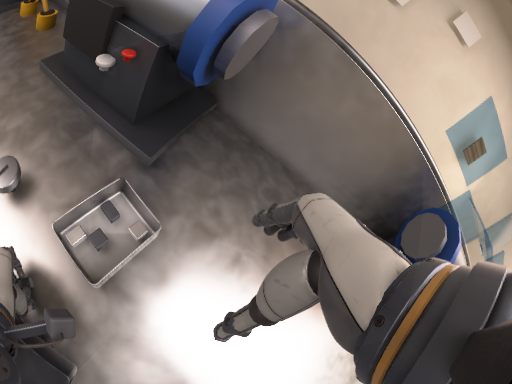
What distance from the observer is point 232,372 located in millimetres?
301

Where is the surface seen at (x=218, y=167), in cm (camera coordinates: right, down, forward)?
(-9.7, -6.3, 54.0)

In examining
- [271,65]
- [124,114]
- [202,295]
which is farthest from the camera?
[271,65]

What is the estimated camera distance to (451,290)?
37 mm

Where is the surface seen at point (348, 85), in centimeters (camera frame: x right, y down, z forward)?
(24.7, -28.5, 48.0)

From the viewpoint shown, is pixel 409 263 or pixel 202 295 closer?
pixel 409 263

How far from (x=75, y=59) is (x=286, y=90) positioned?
1.892 feet

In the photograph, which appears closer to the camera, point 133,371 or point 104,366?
point 104,366

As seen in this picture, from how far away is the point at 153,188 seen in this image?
0.403 m

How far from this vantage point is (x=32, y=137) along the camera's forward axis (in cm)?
25.6

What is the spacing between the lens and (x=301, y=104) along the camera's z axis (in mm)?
561

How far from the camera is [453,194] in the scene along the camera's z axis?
1.487m

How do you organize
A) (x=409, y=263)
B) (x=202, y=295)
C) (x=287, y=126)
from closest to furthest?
(x=409, y=263) < (x=202, y=295) < (x=287, y=126)

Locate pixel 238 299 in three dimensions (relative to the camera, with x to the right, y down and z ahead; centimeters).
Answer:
(-3.6, 22.1, 39.6)

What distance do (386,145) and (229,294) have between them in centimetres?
59.3

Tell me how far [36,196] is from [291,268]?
0.439m

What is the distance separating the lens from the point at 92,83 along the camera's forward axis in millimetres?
346

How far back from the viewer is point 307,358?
0.402m

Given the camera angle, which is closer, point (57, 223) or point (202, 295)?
point (57, 223)

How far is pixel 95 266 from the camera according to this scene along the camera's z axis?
26.4 cm

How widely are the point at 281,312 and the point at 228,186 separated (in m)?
0.446

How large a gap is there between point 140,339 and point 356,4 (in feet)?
5.893

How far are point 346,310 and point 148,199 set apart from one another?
40.8 centimetres
